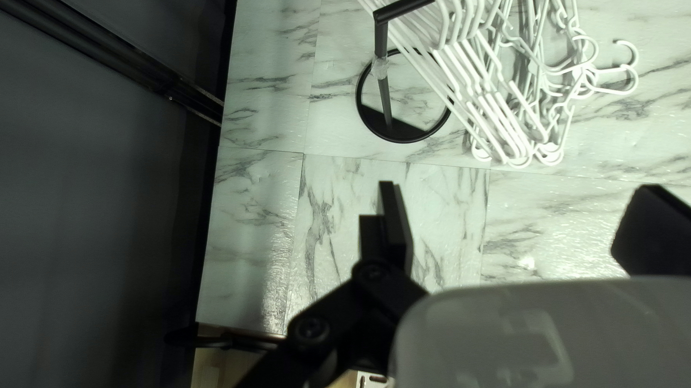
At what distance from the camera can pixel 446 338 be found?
0.073 m

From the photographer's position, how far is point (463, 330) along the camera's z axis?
0.243ft

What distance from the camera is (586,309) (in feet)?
0.253

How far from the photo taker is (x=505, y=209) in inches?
24.34

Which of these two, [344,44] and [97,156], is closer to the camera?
[97,156]

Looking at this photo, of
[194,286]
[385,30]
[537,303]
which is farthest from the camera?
[194,286]

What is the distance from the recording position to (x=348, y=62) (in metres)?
0.673

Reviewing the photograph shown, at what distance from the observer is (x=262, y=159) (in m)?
0.684

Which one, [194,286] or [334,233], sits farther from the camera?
[194,286]

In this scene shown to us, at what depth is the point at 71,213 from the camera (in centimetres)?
54.1

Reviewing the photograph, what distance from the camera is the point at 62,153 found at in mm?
524

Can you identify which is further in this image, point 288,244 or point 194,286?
point 194,286

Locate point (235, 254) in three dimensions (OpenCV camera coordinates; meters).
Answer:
(-0.191, 0.086, 0.680)

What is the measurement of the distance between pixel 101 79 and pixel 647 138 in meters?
0.814

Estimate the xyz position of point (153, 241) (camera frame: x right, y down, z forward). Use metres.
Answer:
(-0.348, 0.068, 0.712)

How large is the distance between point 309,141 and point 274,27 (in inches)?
8.51

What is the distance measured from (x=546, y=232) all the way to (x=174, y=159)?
2.186 ft

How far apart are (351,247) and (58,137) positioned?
43.6 centimetres

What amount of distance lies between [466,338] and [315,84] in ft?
2.145

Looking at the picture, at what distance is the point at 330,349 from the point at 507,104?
0.614 meters

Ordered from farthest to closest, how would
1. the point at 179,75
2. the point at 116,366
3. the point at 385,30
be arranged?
the point at 179,75 → the point at 116,366 → the point at 385,30

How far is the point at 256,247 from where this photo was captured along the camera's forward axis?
0.675 metres

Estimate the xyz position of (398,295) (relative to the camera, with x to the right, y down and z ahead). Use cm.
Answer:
(1.3, 2.3, 9.9)
